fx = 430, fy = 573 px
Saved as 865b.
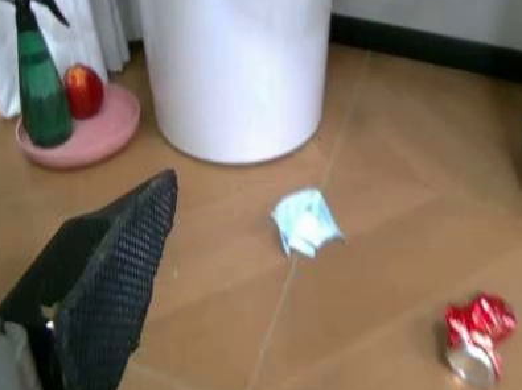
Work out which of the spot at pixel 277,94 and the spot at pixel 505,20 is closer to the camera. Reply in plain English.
It looks like the spot at pixel 277,94 is nearer.
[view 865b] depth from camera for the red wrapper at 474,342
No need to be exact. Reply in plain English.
I'd say 48 centimetres.
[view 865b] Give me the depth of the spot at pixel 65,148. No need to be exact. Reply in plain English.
Close to 83 centimetres.
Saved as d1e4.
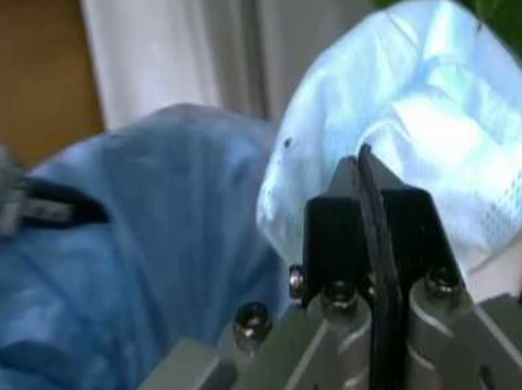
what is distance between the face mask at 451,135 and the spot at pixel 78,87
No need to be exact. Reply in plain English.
About 77 centimetres apart.
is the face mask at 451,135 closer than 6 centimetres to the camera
No.
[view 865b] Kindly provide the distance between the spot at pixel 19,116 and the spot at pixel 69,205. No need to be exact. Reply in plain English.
Somewhere around 27 centimetres.
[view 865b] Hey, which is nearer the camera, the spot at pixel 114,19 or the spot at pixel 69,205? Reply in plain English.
The spot at pixel 69,205.
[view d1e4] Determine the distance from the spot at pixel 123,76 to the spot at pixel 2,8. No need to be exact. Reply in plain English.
About 20 centimetres, straight-line.
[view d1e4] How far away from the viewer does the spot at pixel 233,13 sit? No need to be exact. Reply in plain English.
Depth: 66 centimetres.
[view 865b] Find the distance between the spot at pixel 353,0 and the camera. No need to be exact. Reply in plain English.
The depth is 109 centimetres.
